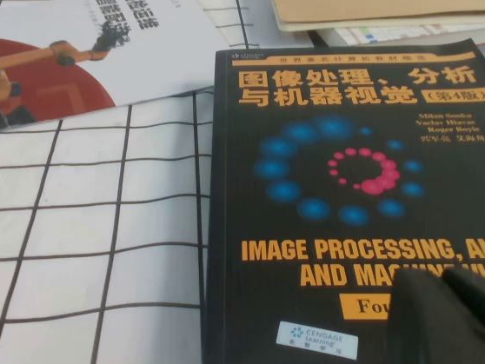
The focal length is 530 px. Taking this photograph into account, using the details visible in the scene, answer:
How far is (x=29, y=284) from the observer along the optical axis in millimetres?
275

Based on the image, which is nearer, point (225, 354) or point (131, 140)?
point (225, 354)

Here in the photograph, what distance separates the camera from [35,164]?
35.3cm

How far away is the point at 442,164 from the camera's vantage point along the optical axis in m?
0.287

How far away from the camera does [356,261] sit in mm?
236

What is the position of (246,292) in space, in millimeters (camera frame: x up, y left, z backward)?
(-48, -2, -225)

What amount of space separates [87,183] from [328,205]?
16.0cm

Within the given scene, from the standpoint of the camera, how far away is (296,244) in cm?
24.5

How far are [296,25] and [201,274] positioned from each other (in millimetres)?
266

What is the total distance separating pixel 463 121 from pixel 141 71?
0.256 meters

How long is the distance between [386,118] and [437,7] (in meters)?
0.202

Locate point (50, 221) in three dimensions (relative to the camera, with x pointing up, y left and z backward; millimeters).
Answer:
(-23, 113, -311)

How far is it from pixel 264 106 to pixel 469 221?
14.4 centimetres

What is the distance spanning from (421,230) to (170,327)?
0.418ft

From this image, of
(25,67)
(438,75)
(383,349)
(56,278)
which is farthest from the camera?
(25,67)

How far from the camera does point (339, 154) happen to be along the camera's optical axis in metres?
0.297

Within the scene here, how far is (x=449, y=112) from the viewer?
12.83 inches

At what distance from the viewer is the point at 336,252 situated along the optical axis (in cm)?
24.0

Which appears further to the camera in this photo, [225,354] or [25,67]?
[25,67]

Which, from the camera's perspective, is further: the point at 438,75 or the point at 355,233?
the point at 438,75

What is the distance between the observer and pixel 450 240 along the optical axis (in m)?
0.244

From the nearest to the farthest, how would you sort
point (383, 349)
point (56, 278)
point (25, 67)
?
point (383, 349)
point (56, 278)
point (25, 67)

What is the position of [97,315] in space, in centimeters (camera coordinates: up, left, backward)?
(-6.6, 7.1, -25.9)
